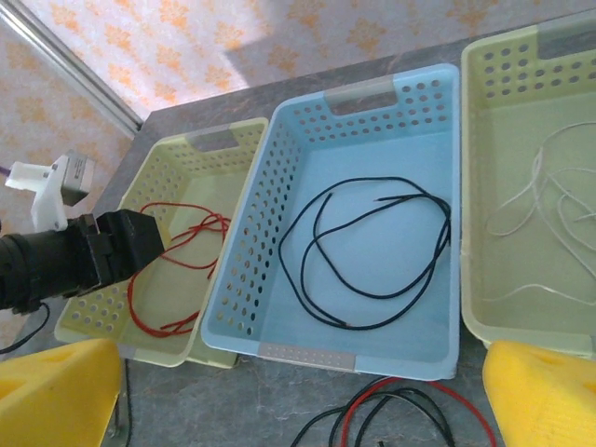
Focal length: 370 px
To be level with the blue basket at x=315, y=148, the gripper must still advance 0.41 metres.
The lateral offset of the blue basket from the gripper fingertips is 0.02 metres to the right.
